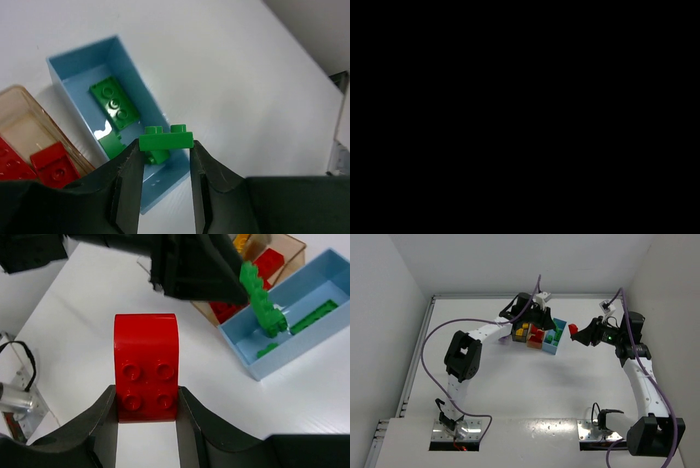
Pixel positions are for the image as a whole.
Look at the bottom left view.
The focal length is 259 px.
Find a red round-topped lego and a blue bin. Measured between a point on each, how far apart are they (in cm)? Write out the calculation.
Red round-topped lego: pixel (145, 365), depth ≈ 12.6 cm
Blue bin: pixel (305, 345), depth ≈ 33.6 cm
Offset across the image ≈ 20.5 cm
Depth offset = 33.6 − 12.6 = 21.0 cm
Distance = √(offset across the image² + depth offset²) = √(20.5² + 21.0²) = 29.3 cm
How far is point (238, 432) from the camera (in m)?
0.08
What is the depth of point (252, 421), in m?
0.36
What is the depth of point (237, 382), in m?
0.39
